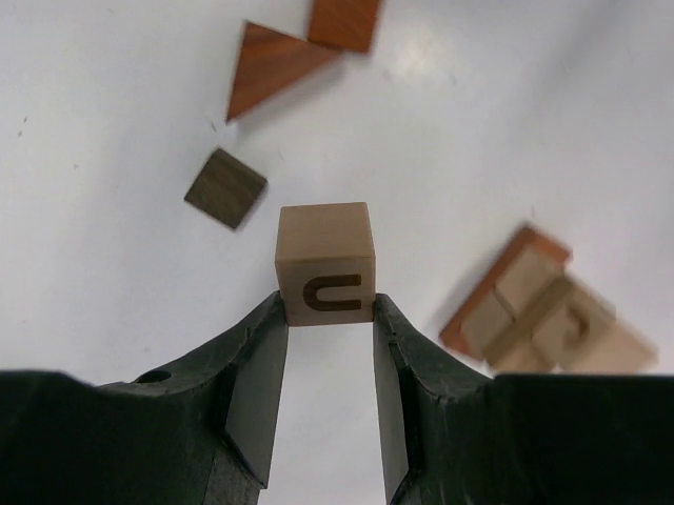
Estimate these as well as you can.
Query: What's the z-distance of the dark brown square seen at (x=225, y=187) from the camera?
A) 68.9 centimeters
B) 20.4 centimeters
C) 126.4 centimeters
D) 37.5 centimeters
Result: B) 20.4 centimeters
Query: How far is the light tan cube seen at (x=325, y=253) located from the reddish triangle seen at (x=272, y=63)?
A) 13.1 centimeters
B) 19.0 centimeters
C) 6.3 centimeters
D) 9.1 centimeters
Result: D) 9.1 centimeters
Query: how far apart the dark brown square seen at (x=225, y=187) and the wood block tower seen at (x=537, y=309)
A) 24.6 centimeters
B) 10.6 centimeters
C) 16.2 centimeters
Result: C) 16.2 centimeters
